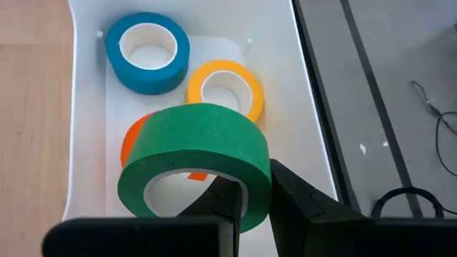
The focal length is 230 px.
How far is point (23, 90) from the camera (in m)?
0.175
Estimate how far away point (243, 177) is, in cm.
8.1
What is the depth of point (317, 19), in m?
1.570
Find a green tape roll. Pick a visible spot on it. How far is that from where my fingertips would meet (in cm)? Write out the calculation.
Where the fingertips would meet: pixel (251, 168), depth ≈ 10.9 cm
Green tape roll: pixel (197, 135), depth ≈ 7.8 cm
Ahead = object depth − fingertip depth = 7.8 − 10.9 = -3.1 cm
Right of the fingertips ≈ -2.1 cm
Down from the fingertips ≈ -1.6 cm
Straight-line distance = √(ahead² + right² + down²) = √((-3.1)² + (-2.1)² + (-1.6)²) = 4.1 cm
